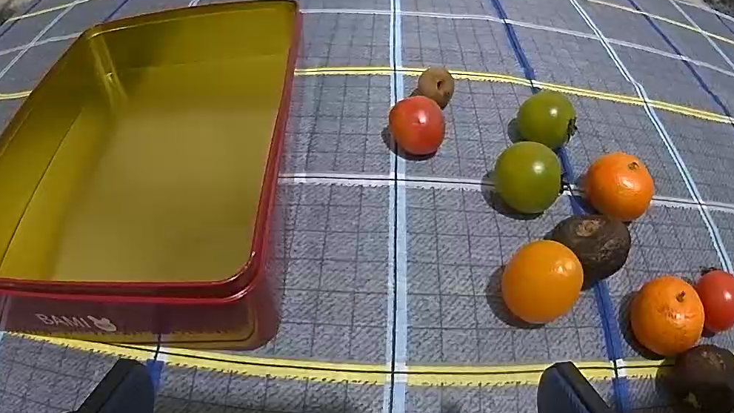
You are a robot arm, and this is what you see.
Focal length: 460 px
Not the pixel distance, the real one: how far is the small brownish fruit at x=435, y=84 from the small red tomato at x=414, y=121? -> 4.9 centimeters
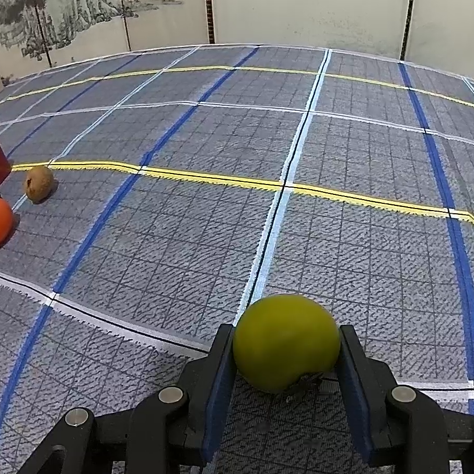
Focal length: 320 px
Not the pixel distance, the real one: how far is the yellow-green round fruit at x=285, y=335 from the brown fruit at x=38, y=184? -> 20.8 centimeters
